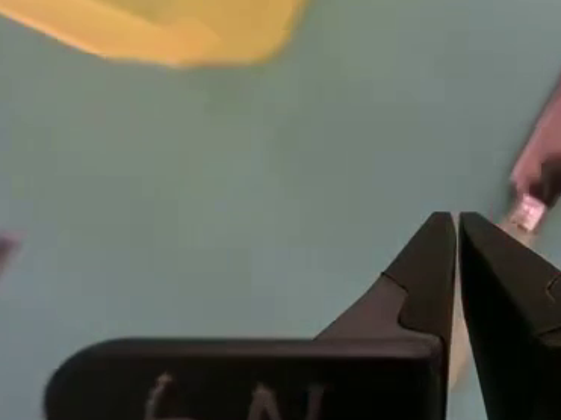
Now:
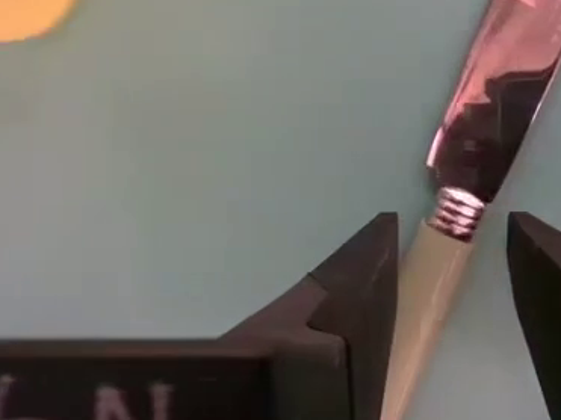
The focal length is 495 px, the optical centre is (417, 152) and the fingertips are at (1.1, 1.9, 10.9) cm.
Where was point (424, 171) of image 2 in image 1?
[506, 182]
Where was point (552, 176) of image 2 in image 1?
out of view
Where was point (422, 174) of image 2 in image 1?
[505, 183]
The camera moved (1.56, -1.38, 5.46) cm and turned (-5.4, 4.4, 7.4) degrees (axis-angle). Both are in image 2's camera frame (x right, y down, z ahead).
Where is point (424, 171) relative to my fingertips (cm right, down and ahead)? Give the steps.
In image 1: (506, 182)
Lens distortion: small
With the camera's turn undone = (506, 182) rotated by (5.4, -4.4, -7.4) degrees = (467, 126)
Parallax in y = 126 - 171 = -45 px
Pixels from centre = 126 - 152 = -26 px
Depth = (focal length * move down - pixels from centre * move ahead) / parallax = (495 * (-1.38) - (-26) * 5.46) / (-45) = (-683.1 - (-141.96)) / (-45) = -541.14 / (-45) = 12.0 cm
Right of the camera = (x - centre x) * depth / focal length = (424 - 417) * 12.0 / 495 = 0.2 cm
Down from the camera = (y - centre y) * depth / focal length = (171 - 152) * 12.0 / 495 = 0.5 cm
Offset = (right, down, depth) - fingertips = (0.2, 0.5, 12.0) - (1.1, 1.9, 10.9) = (-0.9, -1.4, 1.1) cm
Between the fingers? no
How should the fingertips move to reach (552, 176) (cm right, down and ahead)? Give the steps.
In image 1: out of view, so can't triangulate
Estimated depth: about 11.8 cm
Right of the camera = (x - centre x) * depth / focal length = (552 - 417) * 11.8 / 495 = 3.2 cm
Down from the camera = (y - centre y) * depth / focal length = (176 - 152) * 11.8 / 495 = 0.6 cm
Offset = (right, down, depth) - fingertips = (3.2, 0.6, 11.8) - (1.1, 1.9, 10.9) = (2.1, -1.3, 0.9) cm
Between the fingers? maybe
